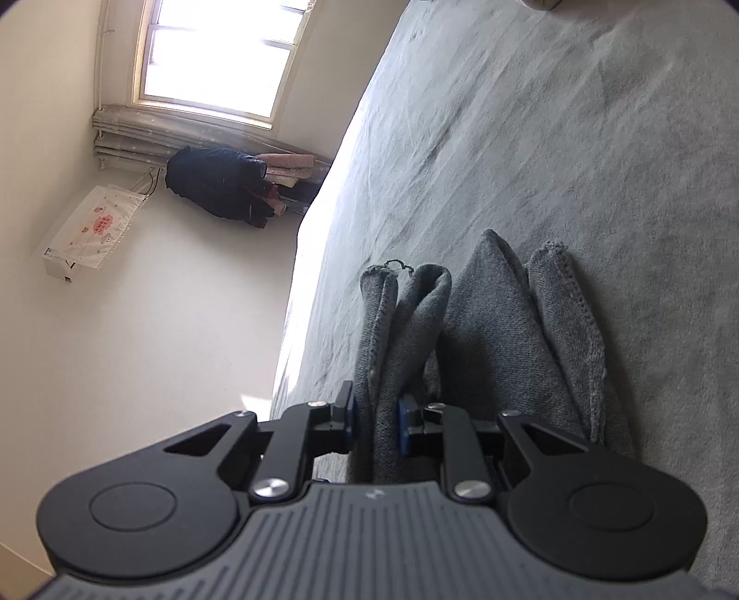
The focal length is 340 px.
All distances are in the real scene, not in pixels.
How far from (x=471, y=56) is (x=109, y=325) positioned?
217.8 centimetres

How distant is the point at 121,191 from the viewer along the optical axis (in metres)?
2.012

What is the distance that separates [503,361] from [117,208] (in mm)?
2715

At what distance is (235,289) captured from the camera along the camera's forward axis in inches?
86.05

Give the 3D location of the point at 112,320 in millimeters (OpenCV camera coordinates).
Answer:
(-1578, 101, 1637)

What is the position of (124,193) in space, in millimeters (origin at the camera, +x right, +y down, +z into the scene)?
(-1903, -851, 2017)

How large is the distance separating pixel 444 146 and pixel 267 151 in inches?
96.10

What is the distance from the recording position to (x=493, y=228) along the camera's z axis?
241mm

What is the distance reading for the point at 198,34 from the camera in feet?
5.593

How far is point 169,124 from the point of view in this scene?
2079 millimetres

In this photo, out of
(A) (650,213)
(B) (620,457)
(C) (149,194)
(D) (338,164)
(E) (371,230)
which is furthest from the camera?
(C) (149,194)

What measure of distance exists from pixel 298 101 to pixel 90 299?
6.546 ft

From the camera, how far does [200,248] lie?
2221mm

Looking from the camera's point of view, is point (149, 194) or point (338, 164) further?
point (149, 194)

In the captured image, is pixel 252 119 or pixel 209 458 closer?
pixel 209 458

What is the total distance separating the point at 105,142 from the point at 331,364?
9.946 feet

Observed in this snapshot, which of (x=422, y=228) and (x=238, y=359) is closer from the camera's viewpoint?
(x=422, y=228)

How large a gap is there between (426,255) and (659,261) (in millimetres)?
255

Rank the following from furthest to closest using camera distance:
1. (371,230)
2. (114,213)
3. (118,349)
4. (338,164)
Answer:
(114,213) → (118,349) → (338,164) → (371,230)

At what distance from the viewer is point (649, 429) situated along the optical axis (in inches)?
3.61

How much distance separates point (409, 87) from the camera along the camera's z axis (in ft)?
1.930

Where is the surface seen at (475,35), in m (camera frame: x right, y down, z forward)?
(0.140, -0.358, 0.334)

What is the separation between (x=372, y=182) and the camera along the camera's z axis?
67.5 cm
